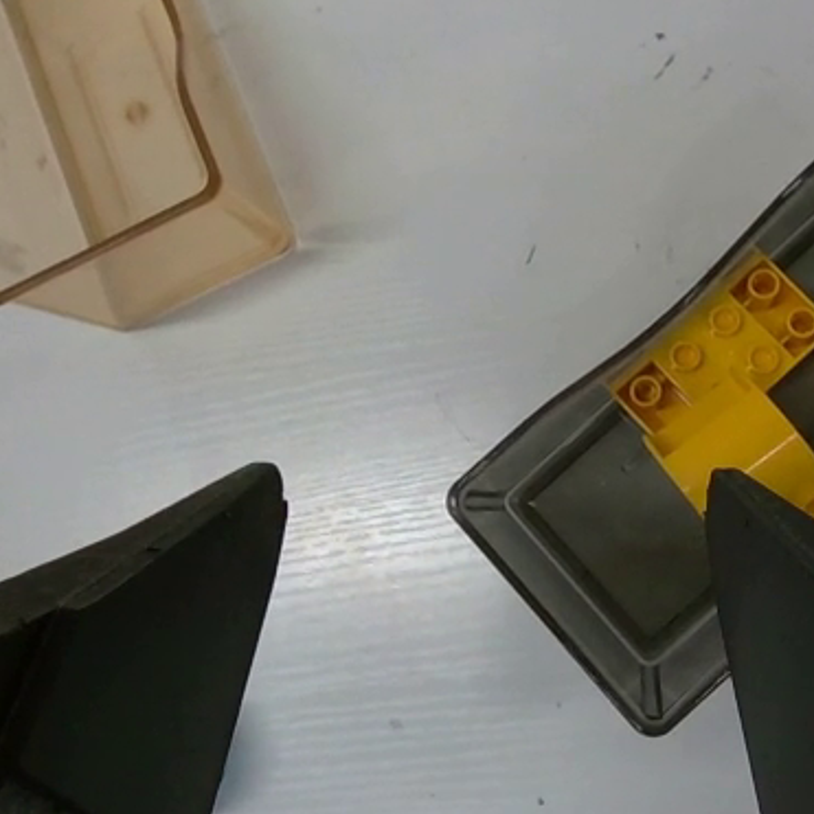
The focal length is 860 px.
From the end effector fingertips to the dark grey bin at (626, 540) it is 137 mm.
Seen from the wrist camera, the peach bin at (77, 102) is offset from the fingertips by 165 mm to the left.
Only counting the approach direction, the peach bin at (77, 102) is forward of the fingertip plane by 207 mm.
